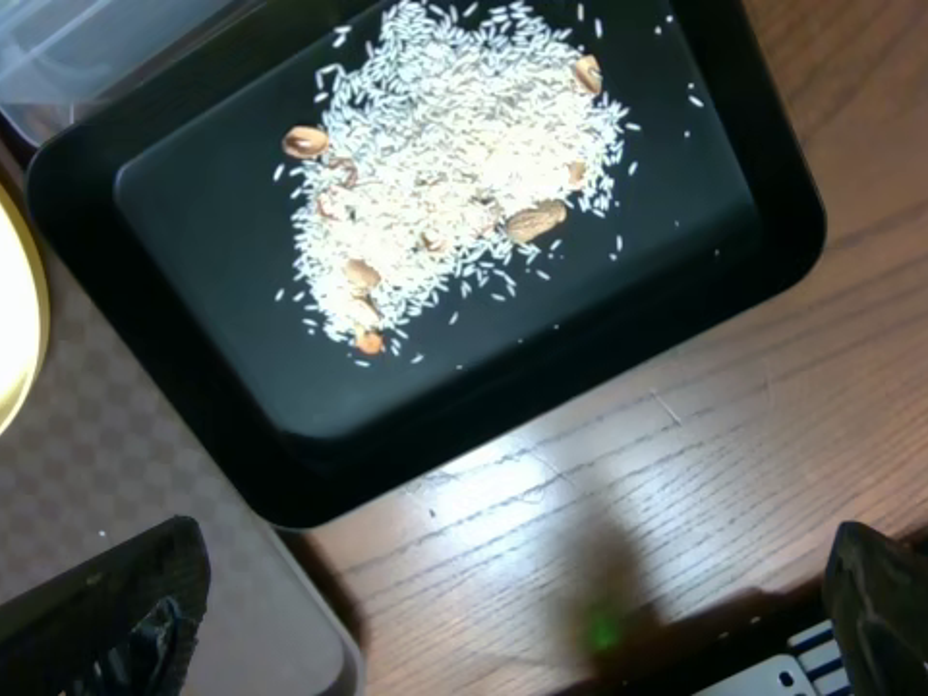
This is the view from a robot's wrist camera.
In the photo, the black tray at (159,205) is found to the left of the gripper.
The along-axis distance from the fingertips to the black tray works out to 20.4 cm.
